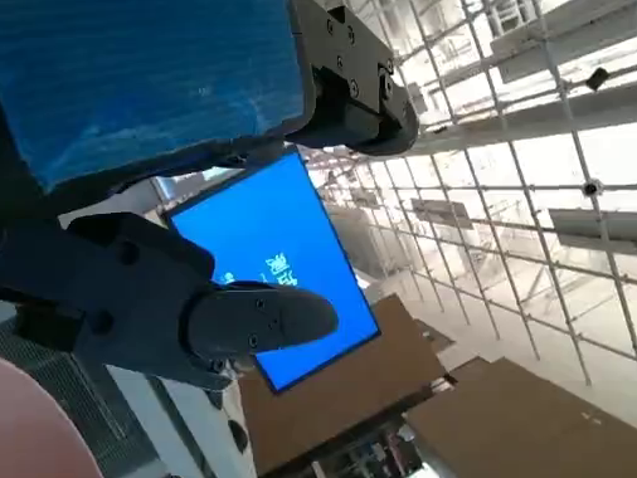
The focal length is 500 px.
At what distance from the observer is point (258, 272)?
115.5 centimetres

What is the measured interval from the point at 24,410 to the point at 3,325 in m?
1.115

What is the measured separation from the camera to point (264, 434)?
3487mm

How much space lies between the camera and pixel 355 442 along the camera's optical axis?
3.517m

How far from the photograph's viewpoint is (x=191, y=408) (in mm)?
1071

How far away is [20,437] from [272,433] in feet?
11.274

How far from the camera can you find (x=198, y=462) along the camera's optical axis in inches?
43.87

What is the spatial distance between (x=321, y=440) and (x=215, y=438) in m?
2.573

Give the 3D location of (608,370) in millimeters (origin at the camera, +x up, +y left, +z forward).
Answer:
(-944, -2080, 3480)

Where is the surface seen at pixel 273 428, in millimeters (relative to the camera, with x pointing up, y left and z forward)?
(-1378, 325, 3519)

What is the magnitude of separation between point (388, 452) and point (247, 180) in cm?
296.8

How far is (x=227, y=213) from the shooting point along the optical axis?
1124 millimetres

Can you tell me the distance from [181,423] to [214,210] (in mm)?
493

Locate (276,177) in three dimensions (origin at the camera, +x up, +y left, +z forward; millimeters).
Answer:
(141, 99, 1162)

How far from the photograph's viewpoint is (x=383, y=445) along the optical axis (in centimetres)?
352.0

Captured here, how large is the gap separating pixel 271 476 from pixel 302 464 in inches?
9.07

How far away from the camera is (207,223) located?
1109mm

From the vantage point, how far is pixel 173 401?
110.2 centimetres
